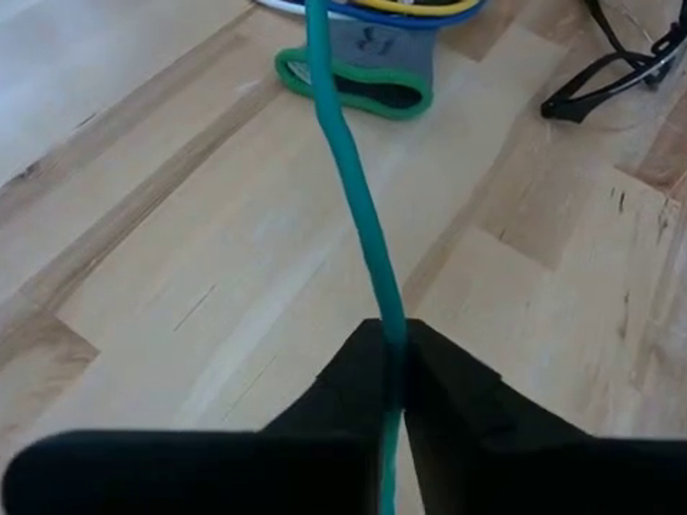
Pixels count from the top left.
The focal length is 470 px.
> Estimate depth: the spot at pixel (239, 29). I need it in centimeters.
26.6
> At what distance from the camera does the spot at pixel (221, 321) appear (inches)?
7.1
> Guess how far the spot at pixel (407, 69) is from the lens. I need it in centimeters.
23.8
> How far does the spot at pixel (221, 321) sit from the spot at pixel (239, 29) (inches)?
7.1
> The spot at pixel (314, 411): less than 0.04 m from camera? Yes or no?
No
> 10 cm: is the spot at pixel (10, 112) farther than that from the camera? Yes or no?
Yes
